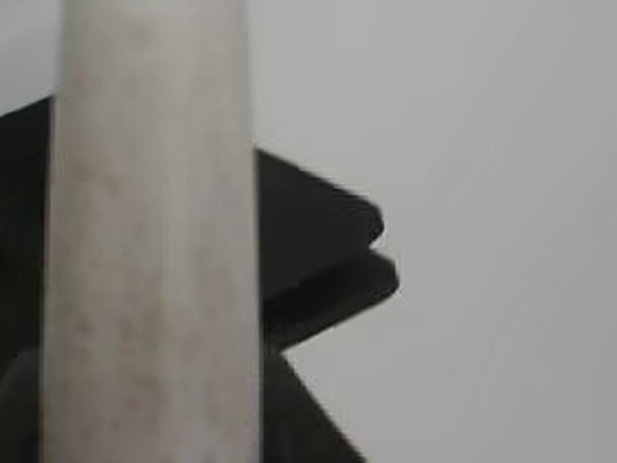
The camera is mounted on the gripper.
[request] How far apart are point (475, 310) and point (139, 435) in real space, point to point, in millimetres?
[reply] Around 336 millimetres
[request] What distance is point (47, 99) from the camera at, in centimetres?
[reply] Around 32.6 centimetres
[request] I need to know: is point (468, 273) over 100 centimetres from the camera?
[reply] No
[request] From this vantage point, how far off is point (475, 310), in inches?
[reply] Around 16.3 inches
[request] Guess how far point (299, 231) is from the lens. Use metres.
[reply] Around 0.260 metres
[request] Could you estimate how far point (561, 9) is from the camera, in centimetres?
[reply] Around 39.4 centimetres
